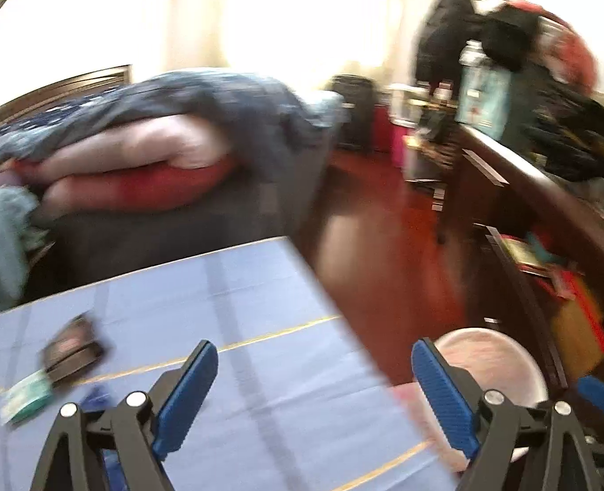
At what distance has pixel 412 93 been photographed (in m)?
1.795

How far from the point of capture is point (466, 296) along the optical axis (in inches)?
34.23

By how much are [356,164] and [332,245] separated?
1.203 meters

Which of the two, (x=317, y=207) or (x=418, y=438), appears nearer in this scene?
(x=418, y=438)

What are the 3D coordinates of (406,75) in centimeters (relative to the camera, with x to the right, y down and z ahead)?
(102.2, -175.5, 223.4)

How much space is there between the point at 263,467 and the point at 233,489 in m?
0.031

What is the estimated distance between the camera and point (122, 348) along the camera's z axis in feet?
0.741

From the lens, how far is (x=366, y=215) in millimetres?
1489

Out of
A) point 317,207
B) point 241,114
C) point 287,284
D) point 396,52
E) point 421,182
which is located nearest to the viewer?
point 287,284

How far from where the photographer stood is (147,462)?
0.130 ft

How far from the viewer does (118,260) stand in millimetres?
507

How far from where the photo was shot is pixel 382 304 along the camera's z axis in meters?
0.967

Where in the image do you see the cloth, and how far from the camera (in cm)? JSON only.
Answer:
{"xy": [270, 327], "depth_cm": 26.1}

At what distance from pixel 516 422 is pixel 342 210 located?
1.513m

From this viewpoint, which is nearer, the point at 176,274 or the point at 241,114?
the point at 176,274

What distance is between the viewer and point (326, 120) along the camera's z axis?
117.3 cm

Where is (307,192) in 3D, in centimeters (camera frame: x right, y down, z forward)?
(2.0, -21.5, 109.5)

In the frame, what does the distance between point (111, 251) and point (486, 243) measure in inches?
42.49
